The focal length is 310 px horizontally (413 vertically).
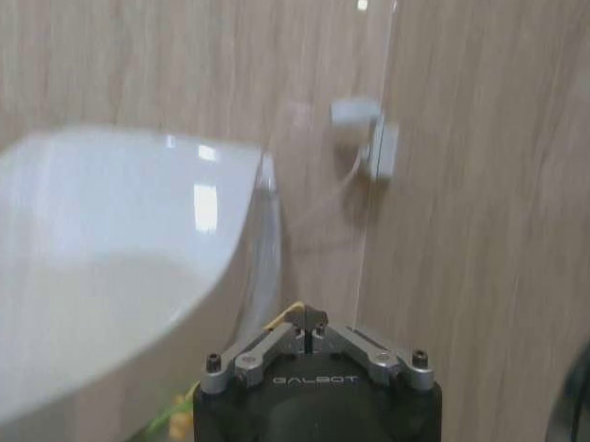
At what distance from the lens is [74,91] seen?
77.4cm

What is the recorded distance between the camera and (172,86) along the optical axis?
31.33 inches

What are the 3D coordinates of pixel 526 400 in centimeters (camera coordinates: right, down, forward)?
(22.1, 12.9, 28.8)

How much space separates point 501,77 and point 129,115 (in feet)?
2.635

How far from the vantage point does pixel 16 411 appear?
16.3 centimetres

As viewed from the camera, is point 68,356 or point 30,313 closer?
point 68,356

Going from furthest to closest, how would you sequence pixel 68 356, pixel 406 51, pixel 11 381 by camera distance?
pixel 406 51 > pixel 68 356 > pixel 11 381

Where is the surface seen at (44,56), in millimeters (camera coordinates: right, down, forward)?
(-628, -310, 767)

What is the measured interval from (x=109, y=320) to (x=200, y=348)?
7.4 cm

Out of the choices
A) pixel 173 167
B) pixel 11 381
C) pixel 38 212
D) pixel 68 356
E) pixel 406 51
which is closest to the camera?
pixel 11 381

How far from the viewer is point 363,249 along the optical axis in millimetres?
844

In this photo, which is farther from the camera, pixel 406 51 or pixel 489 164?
pixel 406 51

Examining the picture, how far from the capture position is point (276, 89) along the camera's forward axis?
2.668 feet

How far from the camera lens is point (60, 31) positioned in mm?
764

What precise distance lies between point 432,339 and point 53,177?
1.824 feet

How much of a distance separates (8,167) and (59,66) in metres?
0.479

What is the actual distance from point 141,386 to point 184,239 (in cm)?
14.0

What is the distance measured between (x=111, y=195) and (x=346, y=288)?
2.021 feet

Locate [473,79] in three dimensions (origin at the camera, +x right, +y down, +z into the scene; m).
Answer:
(0.247, -0.146, 0.423)

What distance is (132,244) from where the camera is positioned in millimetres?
316

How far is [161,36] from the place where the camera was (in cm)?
78.2

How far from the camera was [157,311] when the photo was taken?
0.248 meters
